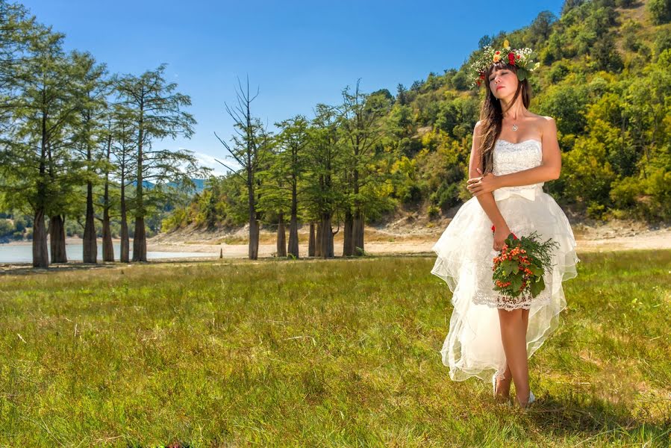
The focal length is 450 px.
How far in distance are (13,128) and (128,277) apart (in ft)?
68.1

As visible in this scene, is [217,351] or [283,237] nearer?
[217,351]

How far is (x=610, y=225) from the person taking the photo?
5234 centimetres

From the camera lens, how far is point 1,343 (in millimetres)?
5523

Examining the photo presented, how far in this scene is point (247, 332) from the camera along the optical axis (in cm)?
594

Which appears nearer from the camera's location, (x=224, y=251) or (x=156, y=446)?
(x=156, y=446)

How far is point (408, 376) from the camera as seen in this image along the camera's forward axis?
411 cm

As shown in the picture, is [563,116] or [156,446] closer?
[156,446]

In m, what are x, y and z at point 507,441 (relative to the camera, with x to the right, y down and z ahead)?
(1.04, 1.32, 2.73)

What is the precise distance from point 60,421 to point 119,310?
513 centimetres

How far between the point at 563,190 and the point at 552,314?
62291mm

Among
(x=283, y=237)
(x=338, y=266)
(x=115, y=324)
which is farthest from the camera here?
(x=283, y=237)

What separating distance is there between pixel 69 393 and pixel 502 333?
140 inches

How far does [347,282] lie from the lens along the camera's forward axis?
1105 centimetres

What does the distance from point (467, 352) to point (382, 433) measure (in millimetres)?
1214

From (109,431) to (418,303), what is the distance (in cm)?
546

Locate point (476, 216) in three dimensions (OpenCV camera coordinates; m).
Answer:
(1.15, -0.06, 3.67)

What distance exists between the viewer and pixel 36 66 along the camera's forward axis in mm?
27172

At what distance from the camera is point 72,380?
4.09m

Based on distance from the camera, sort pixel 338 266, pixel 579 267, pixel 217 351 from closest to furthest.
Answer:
1. pixel 217 351
2. pixel 579 267
3. pixel 338 266

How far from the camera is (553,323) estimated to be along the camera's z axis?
377 centimetres

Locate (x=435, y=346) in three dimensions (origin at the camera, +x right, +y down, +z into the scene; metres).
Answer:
(1.15, 1.40, 5.19)

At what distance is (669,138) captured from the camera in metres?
54.8
